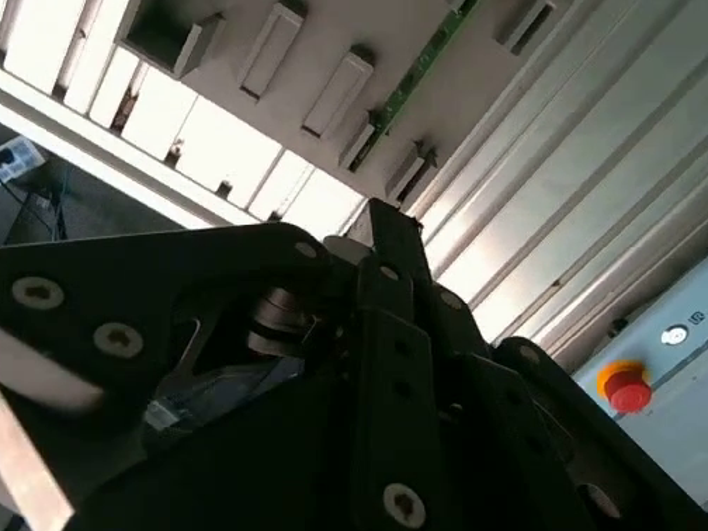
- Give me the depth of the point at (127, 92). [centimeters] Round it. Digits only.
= 35
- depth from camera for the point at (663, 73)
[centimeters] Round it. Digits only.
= 33
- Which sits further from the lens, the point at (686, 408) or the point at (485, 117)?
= point at (686, 408)
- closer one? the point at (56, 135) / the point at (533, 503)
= point at (533, 503)
